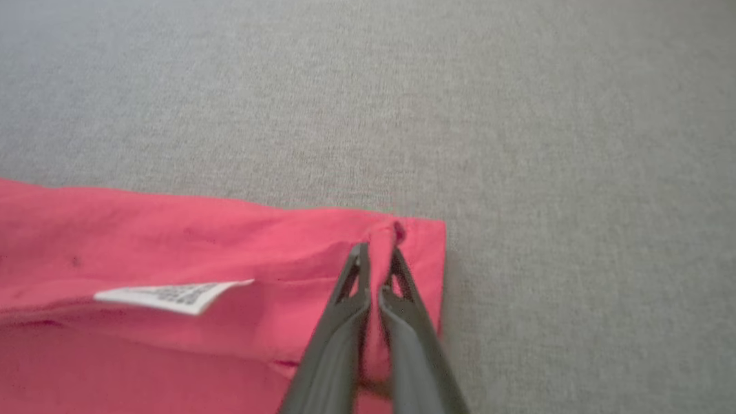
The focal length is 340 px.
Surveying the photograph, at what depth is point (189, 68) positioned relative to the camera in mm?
223

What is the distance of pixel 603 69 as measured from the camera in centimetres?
21.2

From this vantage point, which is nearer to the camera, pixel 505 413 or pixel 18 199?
pixel 505 413

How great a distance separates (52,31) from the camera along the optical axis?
0.879 feet

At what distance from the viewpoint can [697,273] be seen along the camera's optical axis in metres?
0.141

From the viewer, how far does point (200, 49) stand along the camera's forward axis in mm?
235

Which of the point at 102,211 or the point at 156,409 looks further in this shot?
the point at 102,211

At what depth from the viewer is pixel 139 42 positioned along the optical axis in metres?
0.246

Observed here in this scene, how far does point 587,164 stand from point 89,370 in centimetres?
24.3

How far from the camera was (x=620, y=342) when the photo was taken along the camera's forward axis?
5.11 inches

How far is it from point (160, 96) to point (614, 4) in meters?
0.333

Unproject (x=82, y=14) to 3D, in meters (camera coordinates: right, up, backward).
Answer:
(-0.235, 0.160, -0.282)

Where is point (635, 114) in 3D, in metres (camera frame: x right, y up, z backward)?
(0.151, 0.052, -0.190)

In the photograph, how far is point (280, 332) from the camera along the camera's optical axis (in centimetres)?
12.1

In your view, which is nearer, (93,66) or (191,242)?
(191,242)

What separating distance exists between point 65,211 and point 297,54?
15.5 centimetres

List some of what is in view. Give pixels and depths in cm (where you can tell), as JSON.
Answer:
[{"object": "white label", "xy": [167, 293]}, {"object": "garment", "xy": [136, 246], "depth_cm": 14.8}]

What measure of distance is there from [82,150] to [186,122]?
0.059 m
